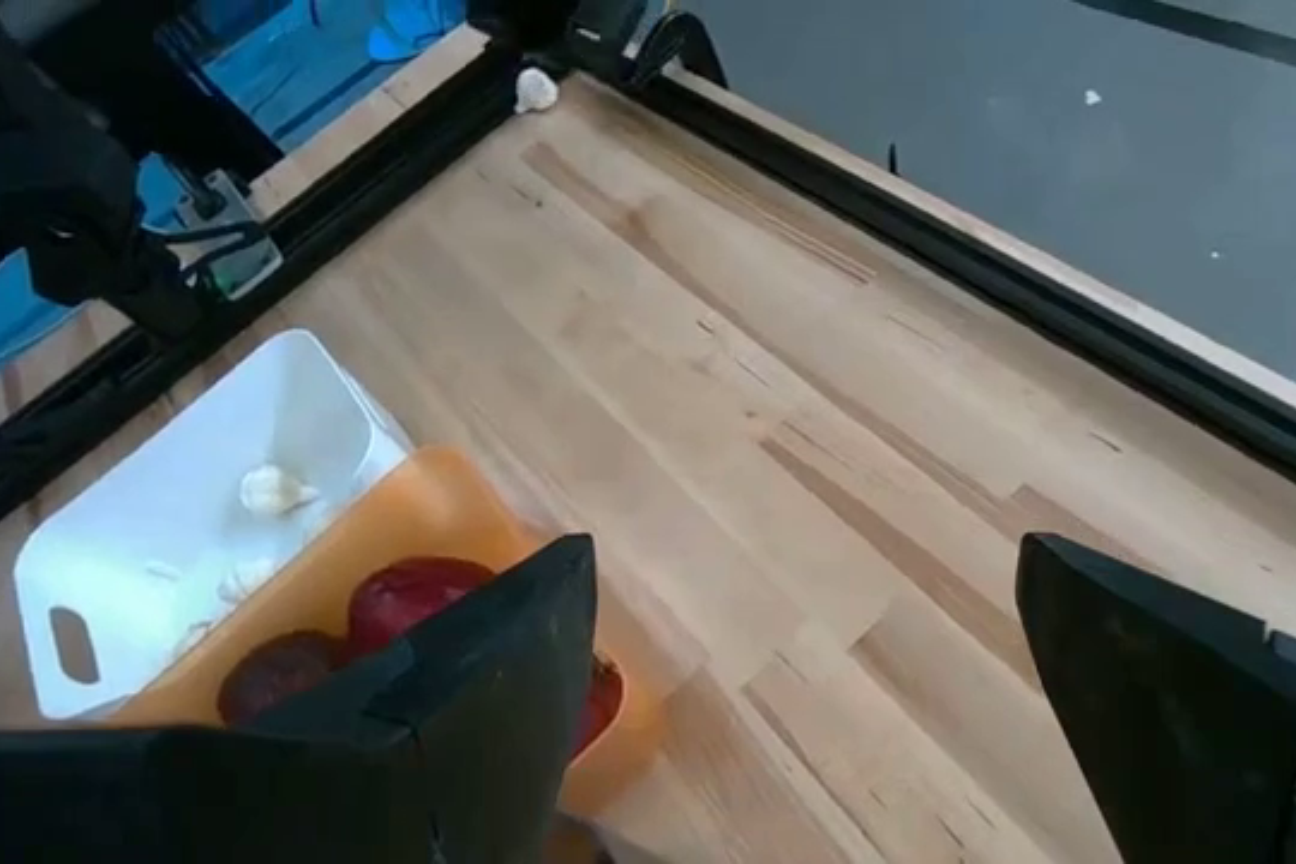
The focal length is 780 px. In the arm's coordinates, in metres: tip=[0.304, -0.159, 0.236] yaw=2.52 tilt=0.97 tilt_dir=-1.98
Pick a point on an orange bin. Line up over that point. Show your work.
Orange bin: pixel (433, 512)
Going straight down, the gripper lands at: (958, 809)
Offset right in the image ≈ -0.246 m
Offset up in the image ≈ 0.145 m
Image right, in the arm's axes = (cos(yaw), sin(yaw)) = (cos(2.52), sin(2.52)) = (-0.813, 0.582)
Image up, in the arm's axes = (-sin(yaw), cos(yaw)) = (-0.582, -0.813)
Move = offset right × image right + offset up × image up = -0.246 × (-0.813, 0.582) + 0.145 × (-0.582, -0.813) = (0.116, -0.261) m
Target = tip + move = (0.304, -0.159) + (0.116, -0.261) = (0.420, -0.420) m
Distance to move = √(0.116² + (-0.261)²) = 0.286 m
Lined up to begin with (within 0.02 m)? 0.286 ≥ 0.02, so no
